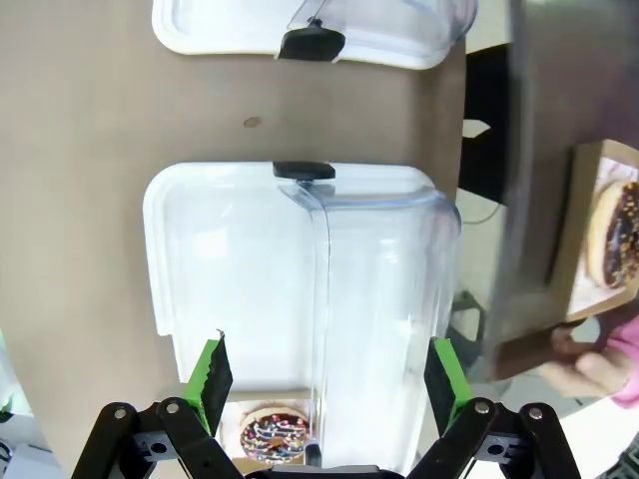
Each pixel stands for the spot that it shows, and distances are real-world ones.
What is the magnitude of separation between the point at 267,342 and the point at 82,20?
1.391ft

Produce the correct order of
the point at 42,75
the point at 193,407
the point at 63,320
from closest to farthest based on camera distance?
the point at 193,407 < the point at 42,75 < the point at 63,320

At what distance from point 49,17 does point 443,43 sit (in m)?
0.438

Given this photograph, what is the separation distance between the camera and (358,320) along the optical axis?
426mm

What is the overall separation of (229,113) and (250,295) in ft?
0.636

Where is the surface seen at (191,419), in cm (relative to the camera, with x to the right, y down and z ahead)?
(-3.4, 4.6, 8.5)

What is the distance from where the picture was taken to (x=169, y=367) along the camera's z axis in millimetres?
401

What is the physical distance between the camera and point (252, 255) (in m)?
0.374

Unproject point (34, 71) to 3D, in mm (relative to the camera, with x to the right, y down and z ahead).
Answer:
(-312, -194, 269)

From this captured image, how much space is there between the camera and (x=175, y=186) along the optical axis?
323mm

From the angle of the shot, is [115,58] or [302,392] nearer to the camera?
[115,58]

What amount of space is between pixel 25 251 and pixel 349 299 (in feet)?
1.293

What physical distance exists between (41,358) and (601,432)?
142.1 cm

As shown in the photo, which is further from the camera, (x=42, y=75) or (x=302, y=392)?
(x=302, y=392)

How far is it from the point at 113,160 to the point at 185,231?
10.9 centimetres

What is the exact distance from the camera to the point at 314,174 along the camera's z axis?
29.9cm

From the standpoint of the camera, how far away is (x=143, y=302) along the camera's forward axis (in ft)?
1.220

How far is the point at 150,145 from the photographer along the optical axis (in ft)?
1.070

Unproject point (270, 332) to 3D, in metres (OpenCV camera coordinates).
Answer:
(-0.058, 0.096, 0.405)

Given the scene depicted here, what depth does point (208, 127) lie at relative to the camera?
33.4 centimetres

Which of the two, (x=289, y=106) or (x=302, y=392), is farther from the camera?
(x=302, y=392)

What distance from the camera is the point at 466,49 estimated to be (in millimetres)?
388

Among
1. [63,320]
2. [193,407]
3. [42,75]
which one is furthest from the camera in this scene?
[63,320]
